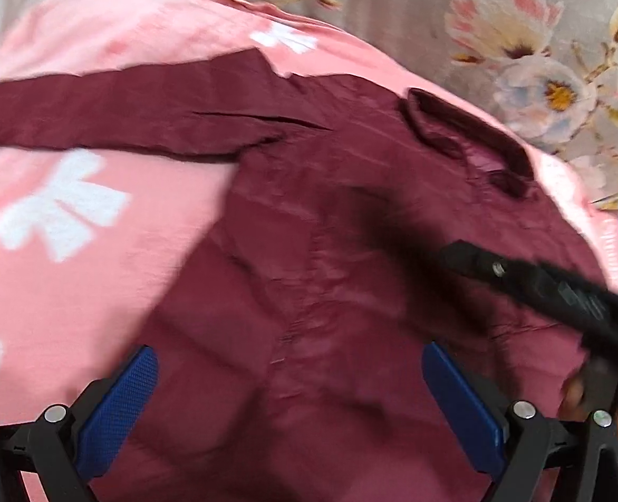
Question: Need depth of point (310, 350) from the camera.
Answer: Its depth is about 179 mm.

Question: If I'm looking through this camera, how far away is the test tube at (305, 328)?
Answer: This photo doesn't show any test tube.

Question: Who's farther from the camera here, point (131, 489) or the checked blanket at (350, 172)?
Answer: This photo doesn't show any checked blanket.

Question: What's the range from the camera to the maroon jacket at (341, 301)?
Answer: Approximately 204 mm.

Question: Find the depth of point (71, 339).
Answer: Maybe 148 mm.

